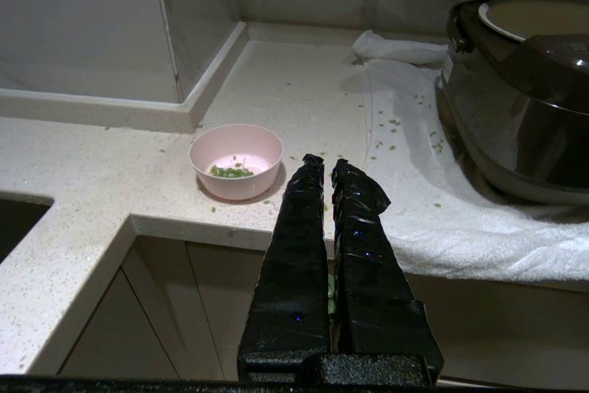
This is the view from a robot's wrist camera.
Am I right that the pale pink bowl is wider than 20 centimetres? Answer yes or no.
no
